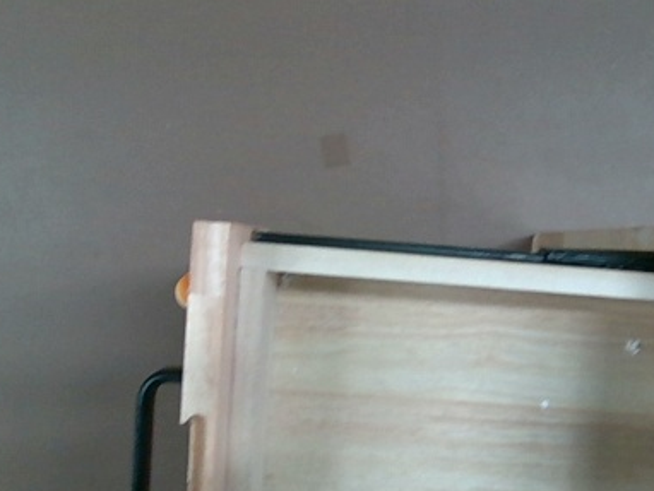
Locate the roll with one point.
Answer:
(180, 291)

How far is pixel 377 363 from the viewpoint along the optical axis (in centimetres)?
39.4

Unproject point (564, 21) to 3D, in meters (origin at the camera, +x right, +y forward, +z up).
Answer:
(0.213, 0.604, 0.201)

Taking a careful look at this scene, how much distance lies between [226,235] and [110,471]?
410mm

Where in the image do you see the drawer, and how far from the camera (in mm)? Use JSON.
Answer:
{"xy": [468, 445], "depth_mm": 395}

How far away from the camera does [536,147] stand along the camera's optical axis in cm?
60.4

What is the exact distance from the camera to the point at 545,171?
604 millimetres

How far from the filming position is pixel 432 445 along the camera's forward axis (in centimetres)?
39.5

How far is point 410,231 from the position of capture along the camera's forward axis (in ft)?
1.985

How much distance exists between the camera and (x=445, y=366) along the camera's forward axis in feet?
1.293

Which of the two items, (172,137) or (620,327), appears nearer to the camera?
(620,327)

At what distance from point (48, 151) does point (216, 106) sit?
0.158m

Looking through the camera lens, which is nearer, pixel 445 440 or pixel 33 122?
pixel 445 440

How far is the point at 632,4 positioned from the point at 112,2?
1.533 ft

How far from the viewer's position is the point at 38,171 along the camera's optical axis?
609mm

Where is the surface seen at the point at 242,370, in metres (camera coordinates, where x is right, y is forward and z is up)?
(-0.041, 0.319, -0.061)

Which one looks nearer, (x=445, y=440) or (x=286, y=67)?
(x=445, y=440)

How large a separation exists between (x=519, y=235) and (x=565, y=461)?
0.836 feet

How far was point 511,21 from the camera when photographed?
60.4 centimetres
